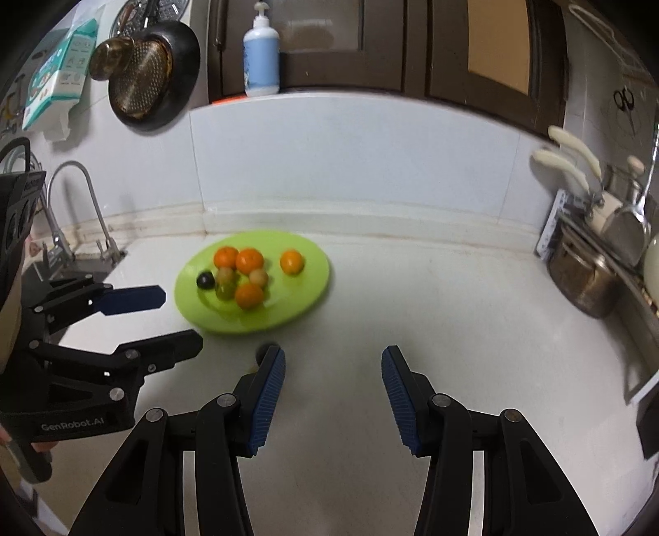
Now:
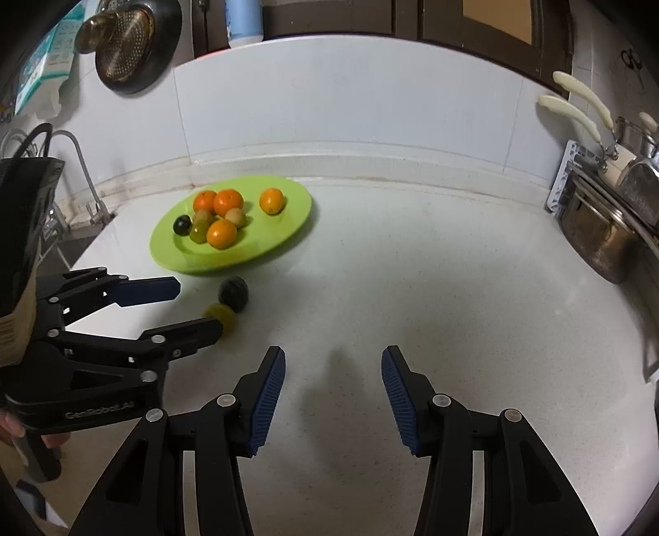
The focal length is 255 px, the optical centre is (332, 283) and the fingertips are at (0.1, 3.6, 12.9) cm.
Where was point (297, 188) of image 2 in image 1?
[313, 247]
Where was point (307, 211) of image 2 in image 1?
[324, 273]
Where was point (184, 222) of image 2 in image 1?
[208, 278]
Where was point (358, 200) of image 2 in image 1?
[368, 258]
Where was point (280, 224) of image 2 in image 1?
[300, 286]
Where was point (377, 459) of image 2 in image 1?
[377, 472]
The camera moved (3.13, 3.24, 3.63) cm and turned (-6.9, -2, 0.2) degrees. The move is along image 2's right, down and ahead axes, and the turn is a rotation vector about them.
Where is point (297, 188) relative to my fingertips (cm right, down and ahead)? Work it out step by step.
In image 1: (313, 247)
Lens distortion: too large to triangulate
Depth ≈ 32.3 cm
Right of the camera ≈ -4.8 cm
Down from the camera ≈ -12.8 cm
Offset = (right, down, depth) - fingertips = (-4.8, -12.8, 32.3) - (0.1, 3.6, 12.9) = (-4.9, -16.4, 19.4) cm
Between the fingers? no
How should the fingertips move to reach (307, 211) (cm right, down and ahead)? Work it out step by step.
In image 1: (324, 273)
Lens distortion: too large to triangulate
Depth ≈ 27.9 cm
Right of the camera ≈ -2.9 cm
Down from the camera ≈ -8.2 cm
Offset = (right, down, depth) - fingertips = (-2.9, -8.2, 27.9) - (0.1, 3.6, 12.9) = (-3.0, -11.8, 15.0) cm
Between the fingers? no
